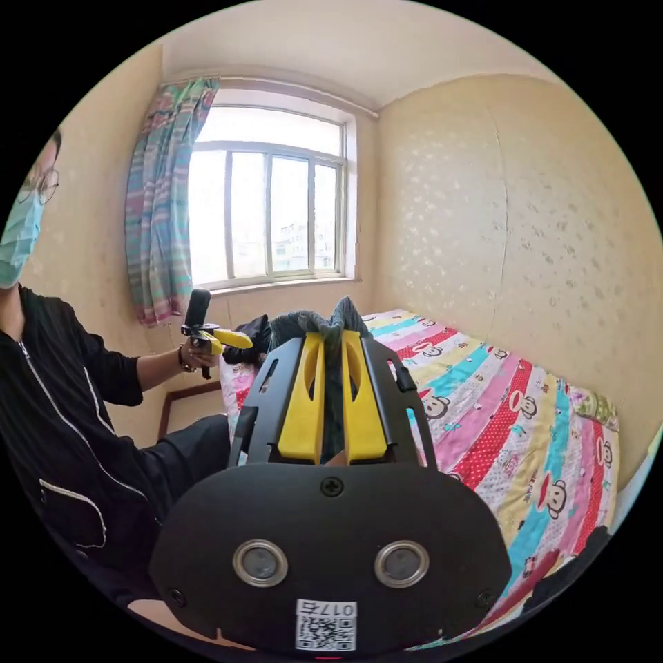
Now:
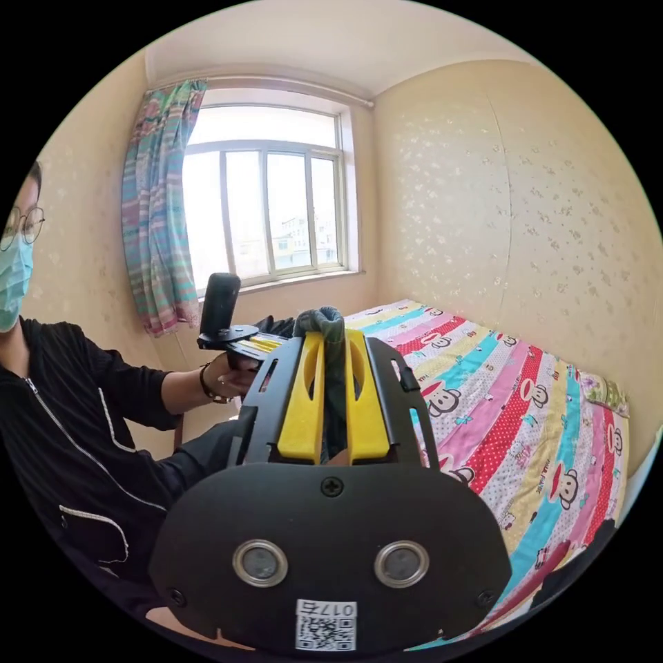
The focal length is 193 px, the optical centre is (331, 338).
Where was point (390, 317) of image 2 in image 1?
[383, 324]
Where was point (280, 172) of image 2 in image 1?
[283, 176]
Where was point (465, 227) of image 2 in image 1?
[461, 240]
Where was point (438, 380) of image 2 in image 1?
[427, 387]
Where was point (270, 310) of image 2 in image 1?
[264, 310]
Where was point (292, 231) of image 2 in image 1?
[291, 236]
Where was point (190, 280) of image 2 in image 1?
[187, 274]
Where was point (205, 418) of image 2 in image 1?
[192, 415]
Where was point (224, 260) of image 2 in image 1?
[222, 259]
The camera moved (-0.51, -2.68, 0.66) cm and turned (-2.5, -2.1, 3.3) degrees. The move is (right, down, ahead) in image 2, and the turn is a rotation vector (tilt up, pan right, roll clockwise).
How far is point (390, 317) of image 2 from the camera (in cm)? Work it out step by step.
Match in image 1: (383, 324)
Lens distortion: small
Without the rotation = (383, 324) rotated by (2.5, 2.1, -3.3) degrees = (390, 312)
Parallax in y = 312 - 317 = -5 px, too small to triangulate
Depth ≈ 142.5 cm
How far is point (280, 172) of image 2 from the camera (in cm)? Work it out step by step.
Match in image 1: (283, 176)
Lens distortion: too large to triangulate
Depth ≈ 137.3 cm
